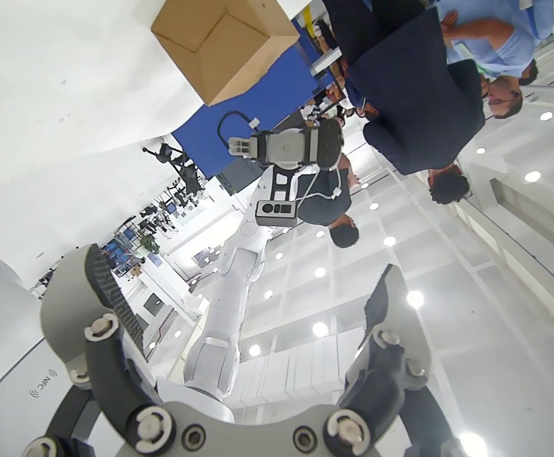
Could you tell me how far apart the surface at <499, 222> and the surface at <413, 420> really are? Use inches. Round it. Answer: 261
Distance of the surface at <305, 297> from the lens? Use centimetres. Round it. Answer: 682
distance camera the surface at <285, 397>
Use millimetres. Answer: 5326
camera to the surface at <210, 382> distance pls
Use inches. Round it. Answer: 20
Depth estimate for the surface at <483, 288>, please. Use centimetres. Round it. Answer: 492
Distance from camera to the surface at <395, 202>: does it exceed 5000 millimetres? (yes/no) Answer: yes
